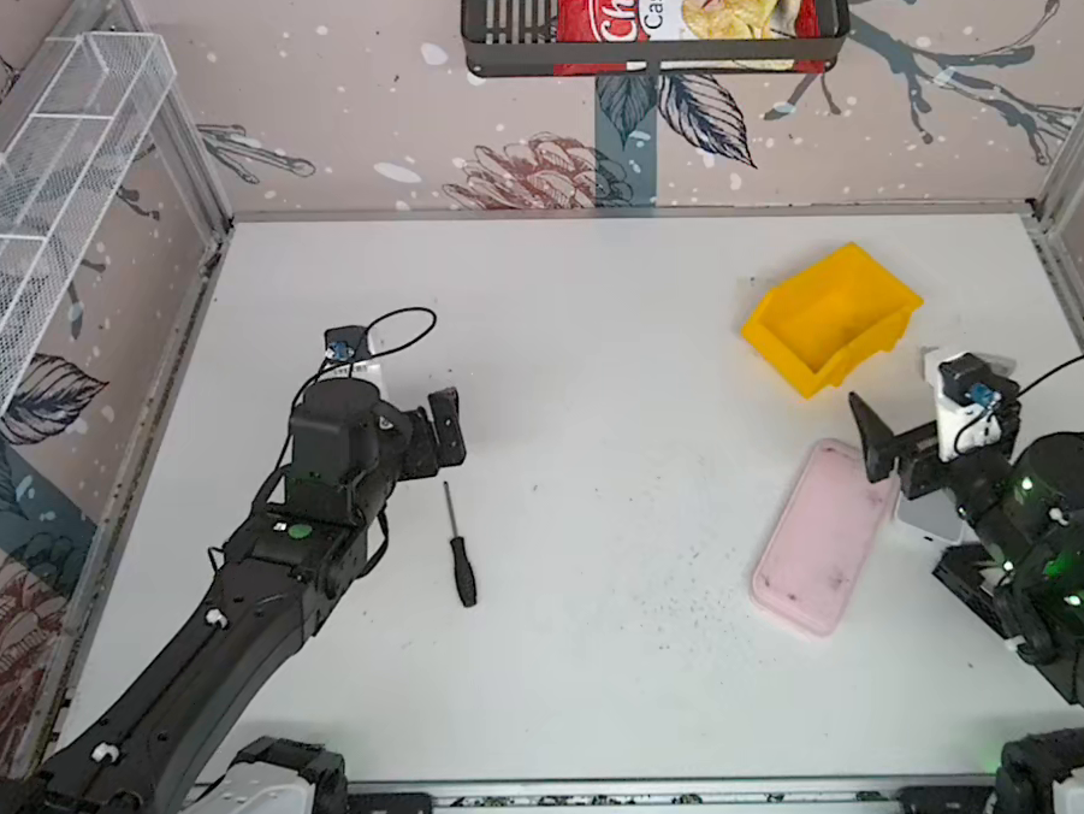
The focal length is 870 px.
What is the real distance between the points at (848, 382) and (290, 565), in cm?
69.2
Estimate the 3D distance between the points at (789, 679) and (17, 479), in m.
0.78
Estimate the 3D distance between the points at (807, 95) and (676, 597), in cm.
65.2
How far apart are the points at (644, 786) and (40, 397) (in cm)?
70.8
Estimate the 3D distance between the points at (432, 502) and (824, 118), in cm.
70.4
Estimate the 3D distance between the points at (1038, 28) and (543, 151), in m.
0.64
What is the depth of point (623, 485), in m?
0.96
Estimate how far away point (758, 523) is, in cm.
92.3
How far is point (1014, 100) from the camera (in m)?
1.14
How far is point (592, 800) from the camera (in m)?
0.78
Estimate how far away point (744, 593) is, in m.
0.89
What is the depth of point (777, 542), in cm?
89.7
